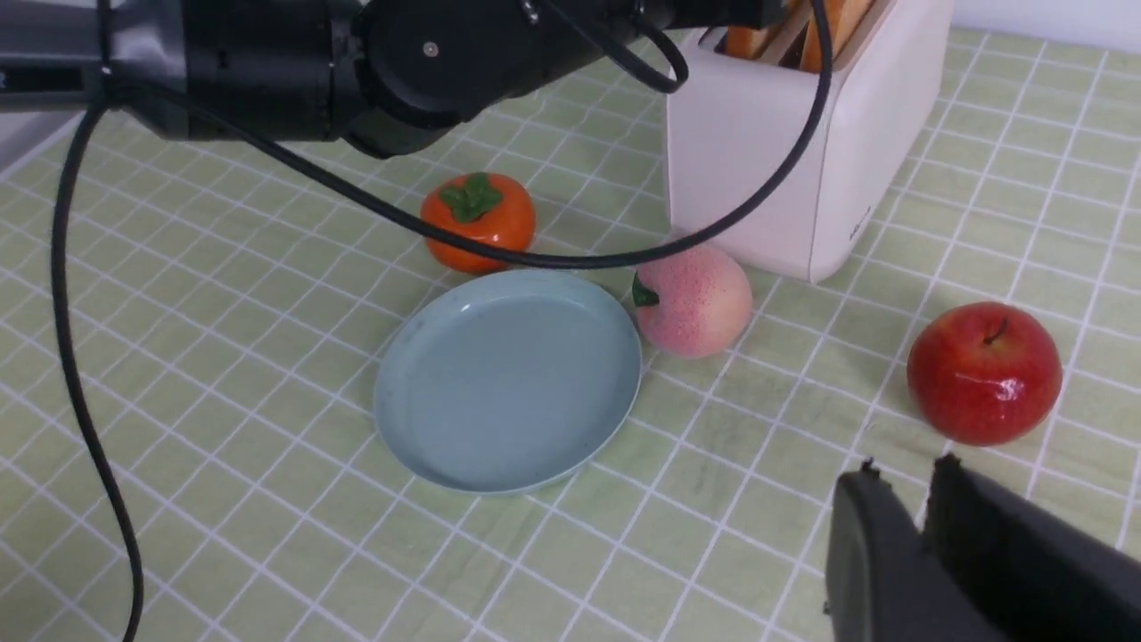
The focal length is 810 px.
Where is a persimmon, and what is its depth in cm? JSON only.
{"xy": [481, 206], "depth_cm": 60.7}
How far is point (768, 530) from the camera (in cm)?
47.3
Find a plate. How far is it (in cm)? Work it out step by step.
Location: (509, 377)
Edges: (376, 382), (639, 382)
Size in pixels = 639 - 376 = 263 px
Physical size ≈ 18.6 cm
Depth = focal length × physical size / size in pixels = 810 × 18.6 / 263 = 57.3 cm
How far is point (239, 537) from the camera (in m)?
0.53
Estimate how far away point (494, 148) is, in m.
0.75
